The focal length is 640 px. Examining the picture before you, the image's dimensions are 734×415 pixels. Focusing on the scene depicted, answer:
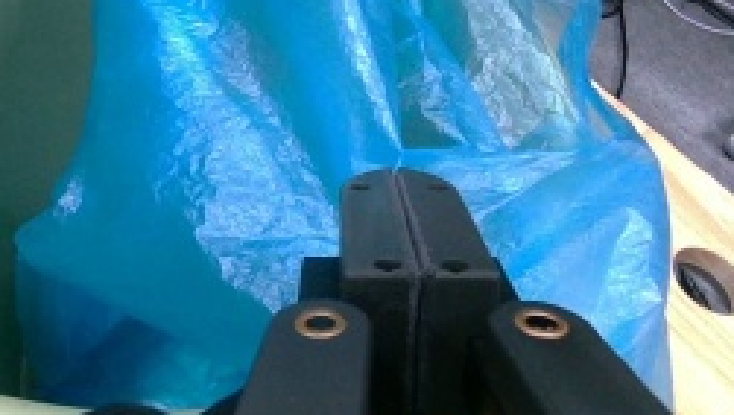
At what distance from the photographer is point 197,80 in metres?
0.141

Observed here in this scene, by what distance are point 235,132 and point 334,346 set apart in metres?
0.077

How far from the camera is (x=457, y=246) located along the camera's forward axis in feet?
0.277

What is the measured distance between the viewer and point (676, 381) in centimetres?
36.9

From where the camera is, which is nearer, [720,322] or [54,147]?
[54,147]

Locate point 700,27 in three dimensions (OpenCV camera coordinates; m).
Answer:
(0.937, -0.509, 1.833)

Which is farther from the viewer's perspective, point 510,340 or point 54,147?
point 54,147

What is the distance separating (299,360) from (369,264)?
0.060 feet

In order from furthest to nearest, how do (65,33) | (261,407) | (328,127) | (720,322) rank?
(720,322) > (65,33) > (328,127) > (261,407)

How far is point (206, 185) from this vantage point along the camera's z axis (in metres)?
0.129

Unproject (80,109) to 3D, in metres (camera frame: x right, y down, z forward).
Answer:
(-0.121, -0.041, 0.260)

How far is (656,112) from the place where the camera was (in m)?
1.552

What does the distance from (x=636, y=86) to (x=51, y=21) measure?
1.595 meters

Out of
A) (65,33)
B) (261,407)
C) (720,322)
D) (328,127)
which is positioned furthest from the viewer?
(720,322)

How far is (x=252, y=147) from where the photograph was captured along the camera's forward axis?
0.132 meters

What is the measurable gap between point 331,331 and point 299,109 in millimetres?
75

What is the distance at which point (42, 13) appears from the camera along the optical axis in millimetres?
231

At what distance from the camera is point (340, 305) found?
7.4 cm

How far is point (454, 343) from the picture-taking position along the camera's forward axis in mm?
80

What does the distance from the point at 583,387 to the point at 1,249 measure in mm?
251

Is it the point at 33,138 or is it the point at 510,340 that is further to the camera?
the point at 33,138

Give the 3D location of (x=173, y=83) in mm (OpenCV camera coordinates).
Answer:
(-44, -28, 141)

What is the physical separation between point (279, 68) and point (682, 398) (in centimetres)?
32.5
